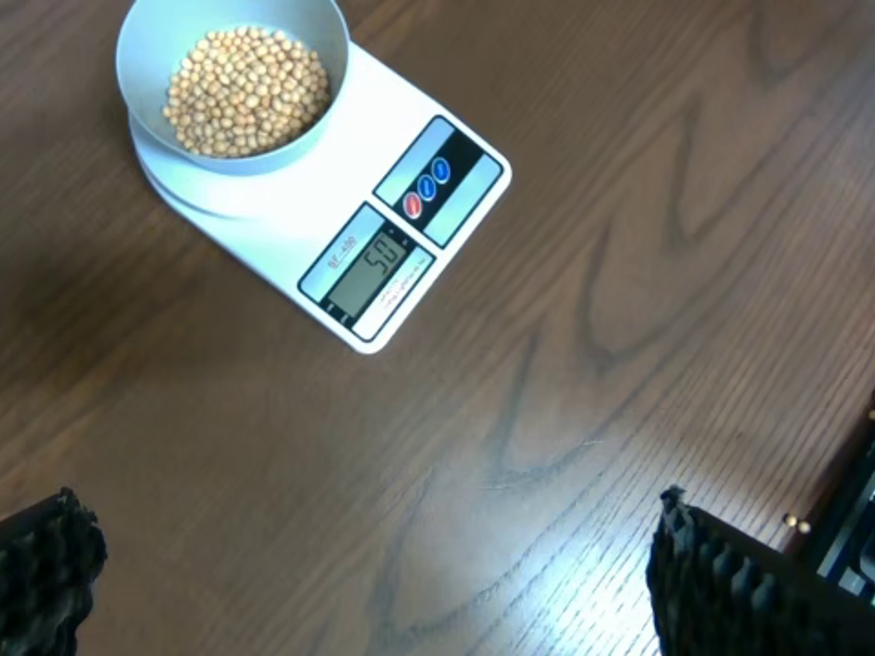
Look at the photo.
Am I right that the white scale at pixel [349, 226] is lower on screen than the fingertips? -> no
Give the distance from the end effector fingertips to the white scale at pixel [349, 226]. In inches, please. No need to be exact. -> around 11 inches
